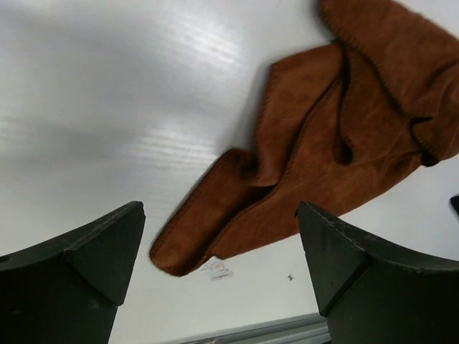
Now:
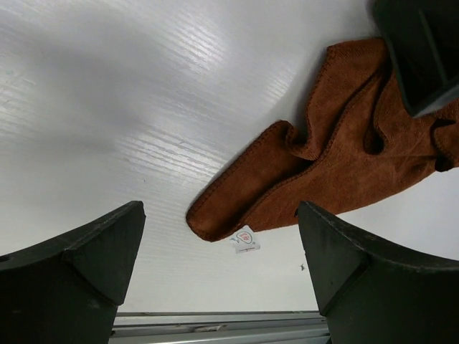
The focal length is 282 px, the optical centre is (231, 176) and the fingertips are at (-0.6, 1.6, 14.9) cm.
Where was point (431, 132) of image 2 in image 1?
[410, 128]
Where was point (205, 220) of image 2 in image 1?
[169, 257]
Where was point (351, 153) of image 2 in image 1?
[318, 167]
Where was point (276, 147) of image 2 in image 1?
[233, 175]
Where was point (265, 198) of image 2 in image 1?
[230, 226]
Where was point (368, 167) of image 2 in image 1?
[342, 176]
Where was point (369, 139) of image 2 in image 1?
[339, 147]
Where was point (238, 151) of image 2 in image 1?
[192, 186]
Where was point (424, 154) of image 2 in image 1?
[406, 151]
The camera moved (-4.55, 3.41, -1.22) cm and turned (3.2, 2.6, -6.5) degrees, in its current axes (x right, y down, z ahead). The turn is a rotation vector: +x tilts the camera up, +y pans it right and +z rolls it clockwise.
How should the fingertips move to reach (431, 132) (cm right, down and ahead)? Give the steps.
Same point in image 1: (410, 128)
Lens distortion: small
With the camera's turn undone = (410, 128) rotated by (-3.2, -2.6, 6.5) degrees = (395, 164)
Disparity in x = 395 - 431 = -36 px
Pixels from centre = 395 - 231 = 164 px
Depth = (focal length * move right - pixels from centre * move ahead) / disparity = (282 * (-4.55) - 164 * (-1.22)) / (-36) = (-1283.1 - (-200.08)) / (-36) = -1083.02 / (-36) = 30.1 cm
Right of the camera: about 21.7 cm
Down from the camera: about -4.7 cm
Offset = (right, down, depth) - fingertips = (21.7, -4.7, 30.1) - (-0.6, 1.6, 14.9) = (22.3, -6.3, 15.2) cm
Between the fingers? no
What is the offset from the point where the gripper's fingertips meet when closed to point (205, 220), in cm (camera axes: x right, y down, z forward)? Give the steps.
Same point in image 1: (169, 257)
Lens distortion: small
With the camera's turn undone = (169, 257) rotated by (-3.2, -2.6, 6.5) degrees = (144, 267)
Disparity in x = 144 - 205 = -61 px
Pixels from centre = 144 - 231 = -87 px
Depth = (focal length * move right - pixels from centre * move ahead) / disparity = (282 * (-4.55) - (-87) * (-1.22)) / (-61) = (-1283.1 - 106.14) / (-61) = -1389.24 / (-61) = 22.8 cm
Right of the camera = (x - centre x) * depth / focal length = (205 - 231) * 22.8 / 282 = -2.1 cm
Down from the camera = (y - centre y) * depth / focal length = (220 - 176) * 22.8 / 282 = 3.6 cm
Offset = (right, down, depth) - fingertips = (-2.1, 3.6, 22.8) - (-0.6, 1.6, 14.9) = (-1.5, 2.0, 7.9) cm
Between the fingers? no
